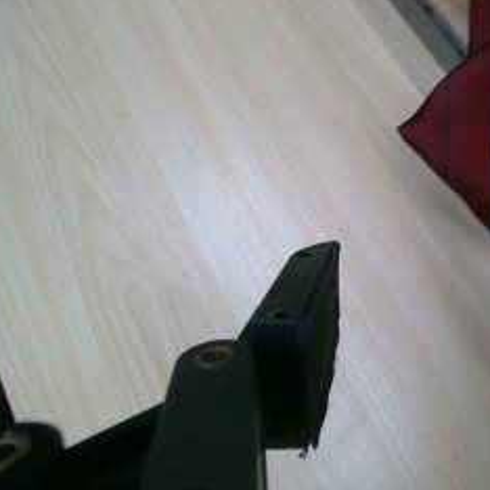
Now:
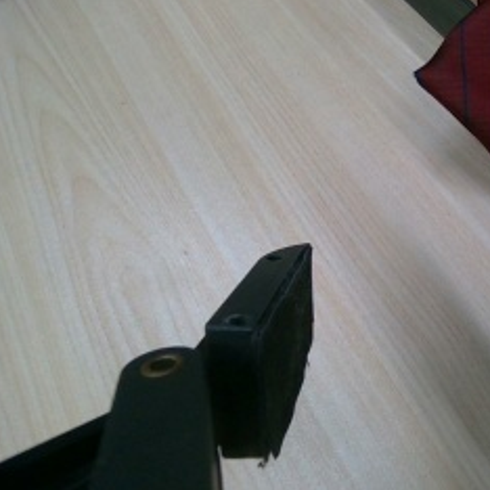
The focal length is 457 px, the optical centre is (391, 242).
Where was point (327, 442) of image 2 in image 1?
[307, 463]
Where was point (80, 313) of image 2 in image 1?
[92, 326]
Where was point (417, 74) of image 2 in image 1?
[401, 128]
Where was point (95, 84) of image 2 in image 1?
[94, 94]
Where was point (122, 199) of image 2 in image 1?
[124, 218]
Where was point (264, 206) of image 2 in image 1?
[256, 236]
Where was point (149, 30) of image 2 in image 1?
[145, 35]
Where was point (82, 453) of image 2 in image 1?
on the gripper
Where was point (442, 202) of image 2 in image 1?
[425, 245]
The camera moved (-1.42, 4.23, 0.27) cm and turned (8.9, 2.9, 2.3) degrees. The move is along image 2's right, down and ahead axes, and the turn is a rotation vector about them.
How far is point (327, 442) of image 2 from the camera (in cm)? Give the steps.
In image 1: (307, 463)
Lens distortion: small
Without the rotation = (307, 463) rotated by (-8.9, -2.9, -2.3) degrees = (285, 566)
Parallax in y = 566 − 442 = 124 px
Pixels from centre = 566 − 242 = 324 px
Depth = (focal length × move down − pixels from centre × move ahead) ÷ parallax = (457 × 4.23 − 324 × 0.27) ÷ 124 = (1933.11 − 87.48) ÷ 124 = 1845.63 ÷ 124 = 14.9 cm
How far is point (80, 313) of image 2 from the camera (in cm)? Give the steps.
In image 1: (92, 326)
Lens distortion: small
Without the rotation = (92, 326) rotated by (-8.9, -2.9, -2.3) degrees = (48, 420)
Parallax in y = 420 − 313 = 107 px
Pixels from centre = 420 − 242 = 178 px
Depth = (focal length × move down − pixels from centre × move ahead) ÷ parallax = (457 × 4.23 − 178 × 0.27) ÷ 107 = (1933.11 − 48.06) ÷ 107 = 1885.05 ÷ 107 = 17.6 cm
